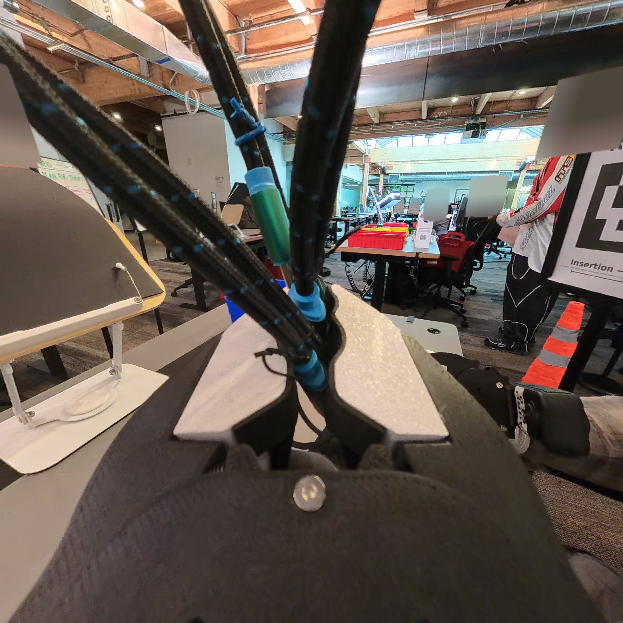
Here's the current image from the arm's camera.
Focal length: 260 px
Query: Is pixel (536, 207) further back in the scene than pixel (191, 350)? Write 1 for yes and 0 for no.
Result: 1
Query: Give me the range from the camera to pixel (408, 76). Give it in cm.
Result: About 344 cm.
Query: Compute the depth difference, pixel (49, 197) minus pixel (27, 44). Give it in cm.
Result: Depth difference is -354 cm.
